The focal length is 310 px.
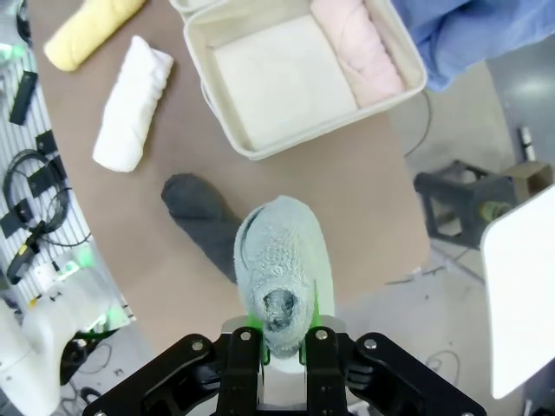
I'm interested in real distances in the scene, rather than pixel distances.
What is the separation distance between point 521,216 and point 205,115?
0.708 m

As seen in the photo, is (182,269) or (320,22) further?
(182,269)

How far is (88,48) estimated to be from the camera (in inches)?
17.38

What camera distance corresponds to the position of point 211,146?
52.0 centimetres

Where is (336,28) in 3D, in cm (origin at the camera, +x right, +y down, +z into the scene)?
(8.9, -28.7, 41.9)

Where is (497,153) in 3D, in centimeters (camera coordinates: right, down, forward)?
(124.2, -35.0, 146.7)

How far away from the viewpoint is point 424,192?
4.602 ft

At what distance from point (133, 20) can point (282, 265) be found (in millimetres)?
584

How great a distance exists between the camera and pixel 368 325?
1620mm

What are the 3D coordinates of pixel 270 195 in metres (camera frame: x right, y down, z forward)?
(-0.015, -0.034, 0.538)

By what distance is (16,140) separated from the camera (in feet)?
2.093

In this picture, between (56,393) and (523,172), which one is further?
(523,172)

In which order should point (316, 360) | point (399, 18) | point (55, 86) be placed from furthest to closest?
point (55, 86) → point (399, 18) → point (316, 360)

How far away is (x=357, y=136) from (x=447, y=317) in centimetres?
160.1

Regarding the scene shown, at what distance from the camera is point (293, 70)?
495 mm

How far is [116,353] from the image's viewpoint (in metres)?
1.611

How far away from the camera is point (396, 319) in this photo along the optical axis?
1.620 metres

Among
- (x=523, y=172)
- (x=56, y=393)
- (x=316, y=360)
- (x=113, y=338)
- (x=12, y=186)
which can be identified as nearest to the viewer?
(x=316, y=360)

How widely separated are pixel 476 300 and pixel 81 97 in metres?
2.096

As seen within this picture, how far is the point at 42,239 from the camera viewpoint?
0.678 meters

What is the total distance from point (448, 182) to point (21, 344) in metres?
1.510

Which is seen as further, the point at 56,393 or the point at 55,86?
the point at 55,86

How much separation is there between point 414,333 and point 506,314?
1.138 meters
